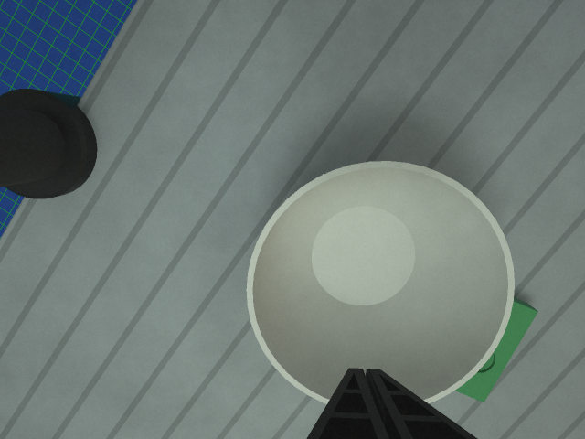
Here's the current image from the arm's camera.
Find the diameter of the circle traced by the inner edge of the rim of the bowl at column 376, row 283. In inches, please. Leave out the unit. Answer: 6.7
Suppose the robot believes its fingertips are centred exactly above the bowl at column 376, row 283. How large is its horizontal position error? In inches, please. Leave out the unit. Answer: 1.4
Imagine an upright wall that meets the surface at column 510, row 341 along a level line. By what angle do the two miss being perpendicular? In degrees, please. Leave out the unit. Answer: 0
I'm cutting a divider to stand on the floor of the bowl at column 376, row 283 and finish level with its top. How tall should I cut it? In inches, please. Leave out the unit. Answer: 3.5
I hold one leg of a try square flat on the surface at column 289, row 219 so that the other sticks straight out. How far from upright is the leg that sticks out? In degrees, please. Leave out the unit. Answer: 68
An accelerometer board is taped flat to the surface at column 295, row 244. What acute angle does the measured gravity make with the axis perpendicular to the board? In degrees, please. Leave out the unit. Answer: 55
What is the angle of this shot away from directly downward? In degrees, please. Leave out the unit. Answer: 12
